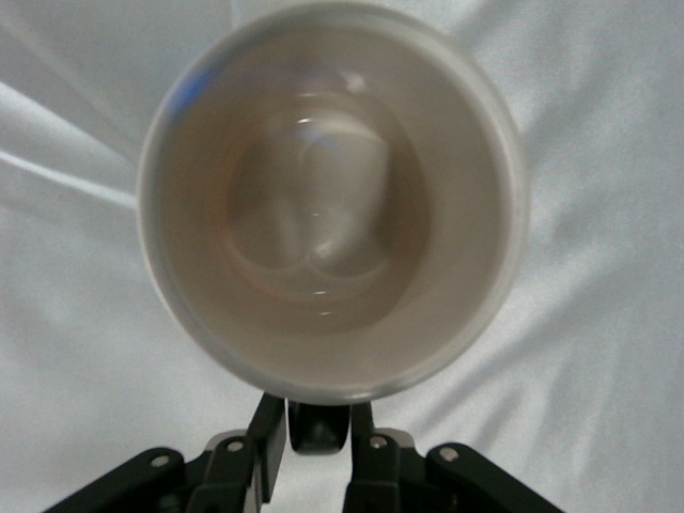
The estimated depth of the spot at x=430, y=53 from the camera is 14.9 centimetres.
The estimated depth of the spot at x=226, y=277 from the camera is 15.4 centimetres.
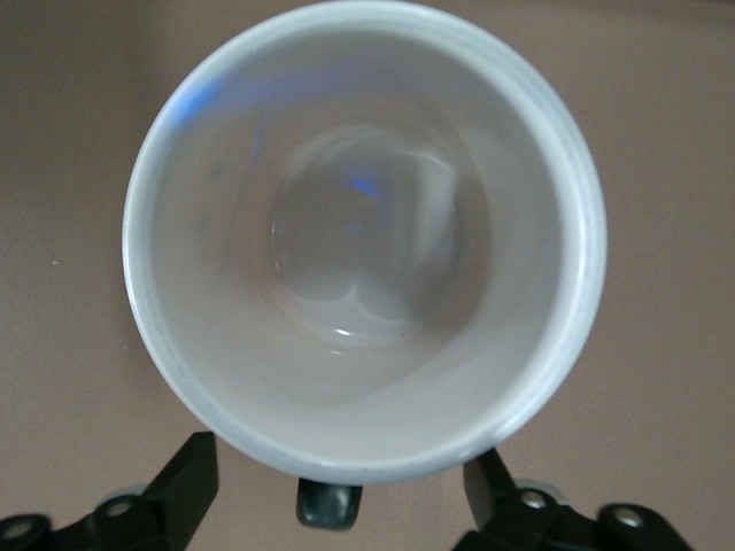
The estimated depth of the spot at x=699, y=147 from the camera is 16.6 centimetres.
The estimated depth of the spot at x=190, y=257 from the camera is 10.4 centimetres.
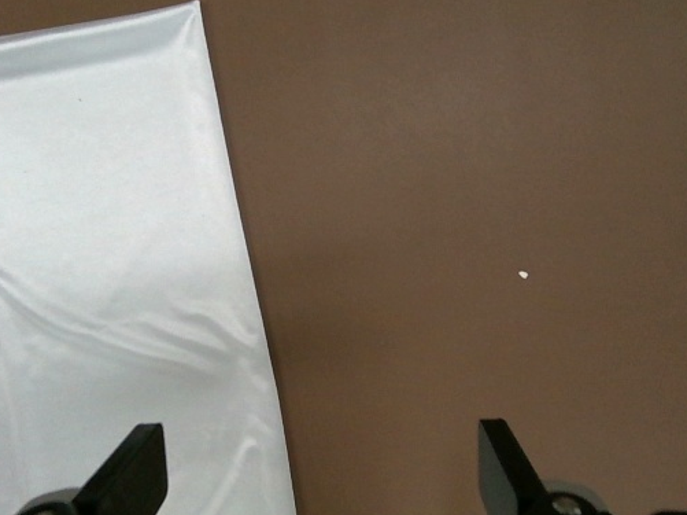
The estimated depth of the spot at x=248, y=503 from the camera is 64.0 centimetres.
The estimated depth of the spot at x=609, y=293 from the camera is 59.5 centimetres.
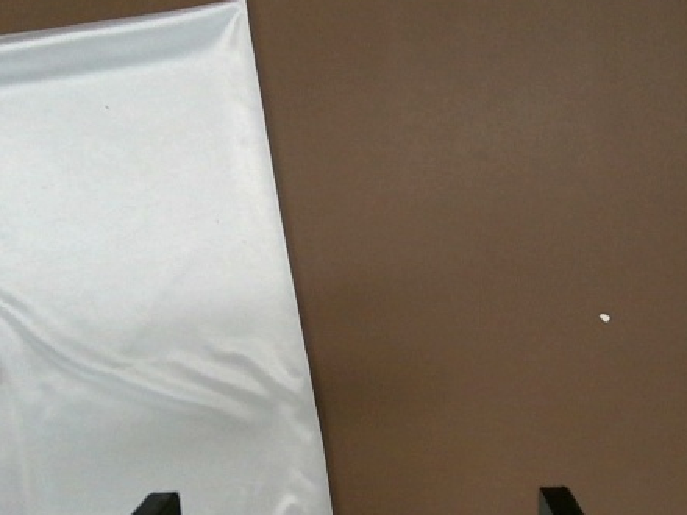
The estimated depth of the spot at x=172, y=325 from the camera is 61.7 centimetres.
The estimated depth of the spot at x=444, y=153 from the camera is 57.8 centimetres.
